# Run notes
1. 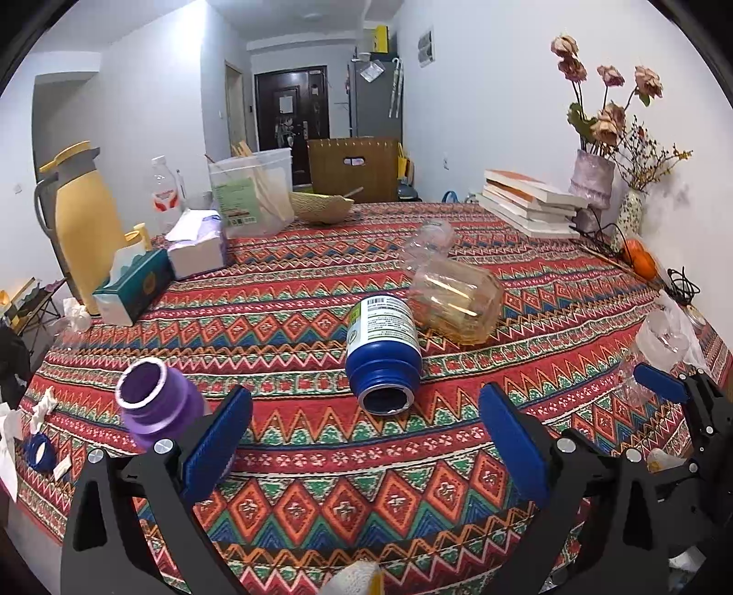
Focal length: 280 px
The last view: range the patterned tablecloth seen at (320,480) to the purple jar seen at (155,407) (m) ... 0.125
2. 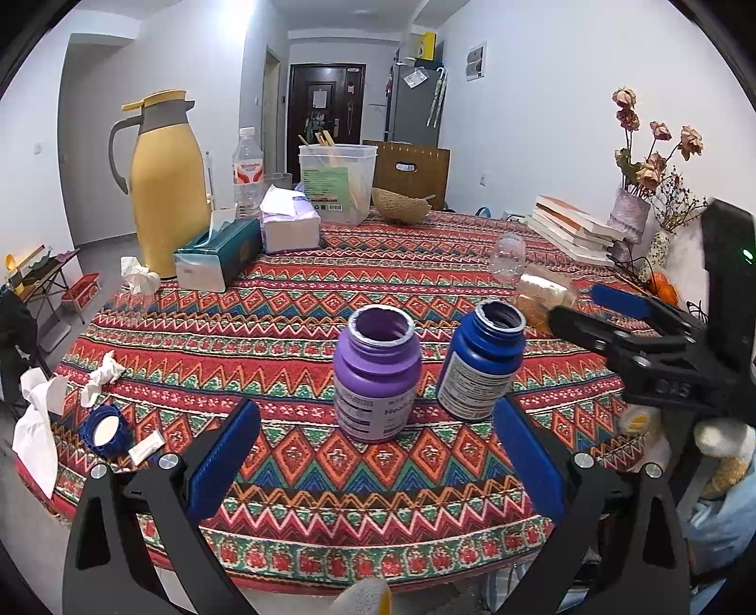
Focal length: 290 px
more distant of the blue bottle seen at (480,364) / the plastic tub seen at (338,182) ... plastic tub
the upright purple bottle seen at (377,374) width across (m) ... 0.056
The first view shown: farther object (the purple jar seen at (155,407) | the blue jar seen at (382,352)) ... blue jar
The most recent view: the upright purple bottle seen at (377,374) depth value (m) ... 0.172
